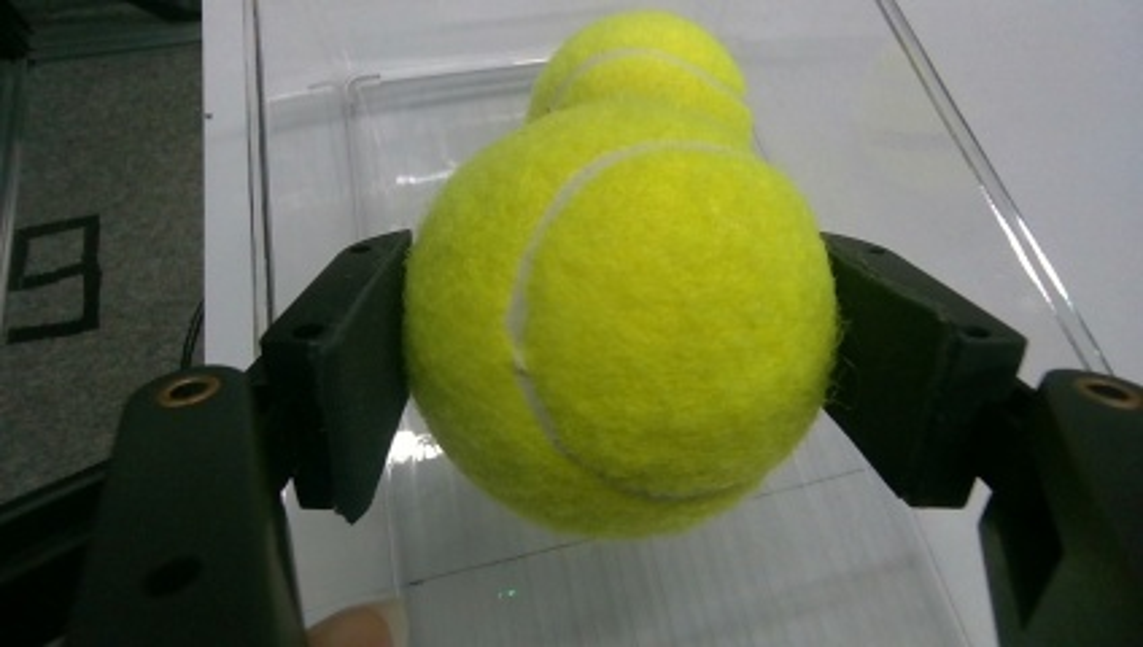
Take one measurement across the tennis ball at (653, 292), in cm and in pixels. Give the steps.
Actual span ~ 6.7 cm
Opposite edges: (440, 439), (796, 195)
Apparent span = sqrt((796 - 440)**2 + (439 - 195)**2) = 432 px
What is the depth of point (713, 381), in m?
0.080
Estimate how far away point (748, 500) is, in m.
0.173
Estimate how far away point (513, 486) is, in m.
0.090
